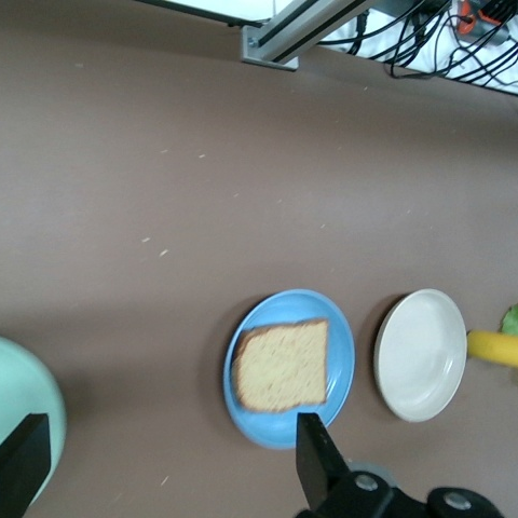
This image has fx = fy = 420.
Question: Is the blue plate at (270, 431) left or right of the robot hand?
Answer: The side of the gripper that the blue plate at (270, 431) is on is the right.

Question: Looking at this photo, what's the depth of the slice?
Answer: In this image, the depth of the slice is roughly 52.5 cm.

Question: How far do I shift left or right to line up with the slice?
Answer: The side-to-side move that centers the gripper on the slice is 10.9 cm to the right.

